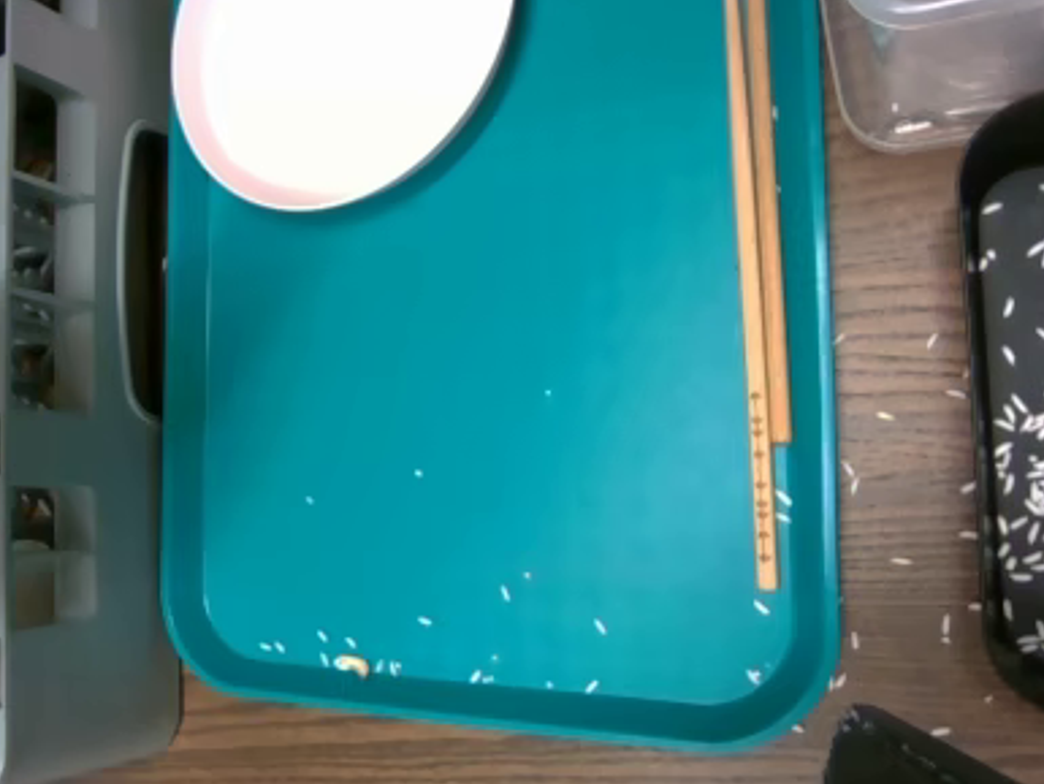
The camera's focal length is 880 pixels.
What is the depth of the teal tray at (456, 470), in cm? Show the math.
Real size ≈ 28.1 cm
Opposite edges: (500, 66), (500, 725)
Size in pixels = 725 - 66 = 659 px
Depth = focal length × real size / size in pixels = 880 × 28.1 / 659 = 37.5 cm
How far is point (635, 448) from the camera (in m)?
0.35
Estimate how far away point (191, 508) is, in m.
0.44
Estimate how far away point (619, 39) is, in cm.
36.2
